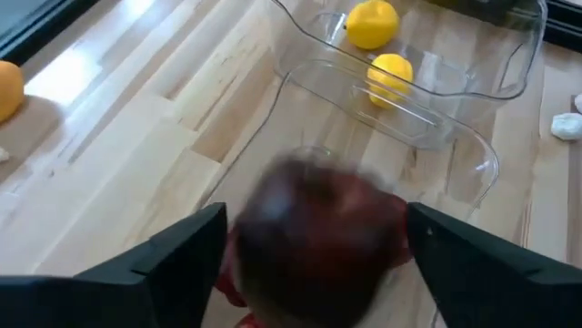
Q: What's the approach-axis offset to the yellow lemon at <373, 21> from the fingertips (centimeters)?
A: 29.9 cm
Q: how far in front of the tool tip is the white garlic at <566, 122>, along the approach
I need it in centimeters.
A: 24.9 cm
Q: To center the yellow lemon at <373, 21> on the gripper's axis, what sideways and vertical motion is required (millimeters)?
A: Right: 87 mm; up: 100 mm
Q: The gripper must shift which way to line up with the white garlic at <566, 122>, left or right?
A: Right
